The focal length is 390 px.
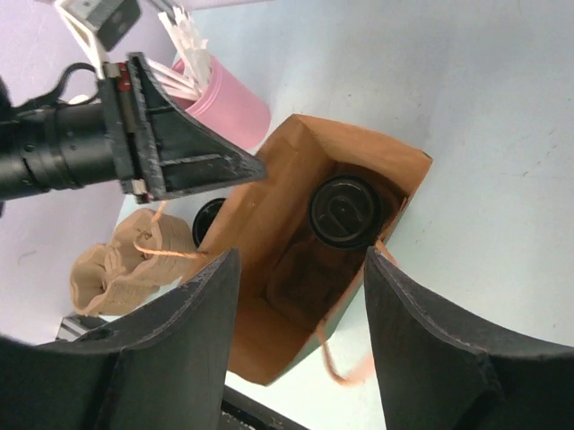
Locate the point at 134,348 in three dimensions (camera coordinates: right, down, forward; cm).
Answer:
(-2.4, 2.2, 6.3)

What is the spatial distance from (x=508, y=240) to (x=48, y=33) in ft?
2.758

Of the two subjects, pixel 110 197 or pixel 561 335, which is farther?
pixel 110 197

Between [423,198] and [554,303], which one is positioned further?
[423,198]

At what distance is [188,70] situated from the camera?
61.2 centimetres

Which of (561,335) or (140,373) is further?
(561,335)

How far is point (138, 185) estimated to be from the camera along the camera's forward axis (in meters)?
0.265

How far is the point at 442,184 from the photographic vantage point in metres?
0.514

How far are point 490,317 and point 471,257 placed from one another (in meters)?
0.074

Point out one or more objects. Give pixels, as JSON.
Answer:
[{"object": "black lid", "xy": [344, 210]}]

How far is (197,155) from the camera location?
0.286 m

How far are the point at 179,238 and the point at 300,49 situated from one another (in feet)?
1.314

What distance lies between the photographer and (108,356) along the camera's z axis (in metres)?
0.053

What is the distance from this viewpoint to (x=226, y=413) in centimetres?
59.2

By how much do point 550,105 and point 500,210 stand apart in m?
0.149

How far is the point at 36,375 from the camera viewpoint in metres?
0.043

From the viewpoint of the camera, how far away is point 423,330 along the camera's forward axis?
0.252 ft

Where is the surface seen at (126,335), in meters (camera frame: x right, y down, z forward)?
(-0.030, 0.023, 0.074)
